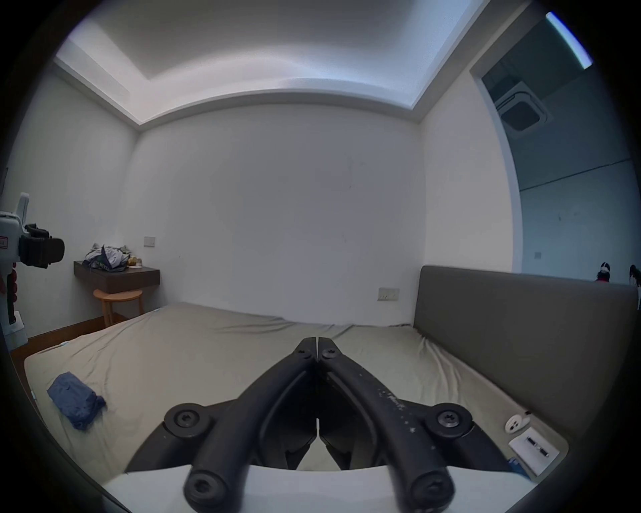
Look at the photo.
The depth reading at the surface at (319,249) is one hundred thirty-seven centimetres.
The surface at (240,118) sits one hundred thirty-three centimetres from the camera.
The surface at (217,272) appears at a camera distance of one hundred thirty-four centimetres.
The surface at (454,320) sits eighty-eight centimetres from the camera.
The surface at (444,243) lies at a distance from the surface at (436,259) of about fourteen centimetres.
